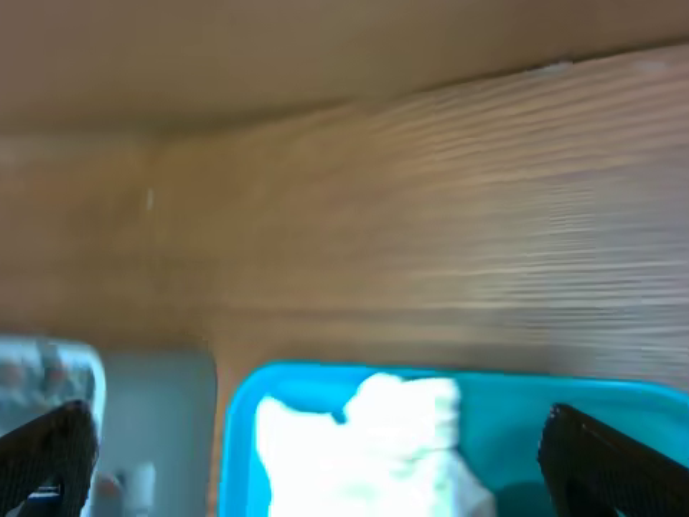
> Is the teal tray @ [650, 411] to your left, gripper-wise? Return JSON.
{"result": false}
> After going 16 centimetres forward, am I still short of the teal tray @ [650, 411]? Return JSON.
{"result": false}
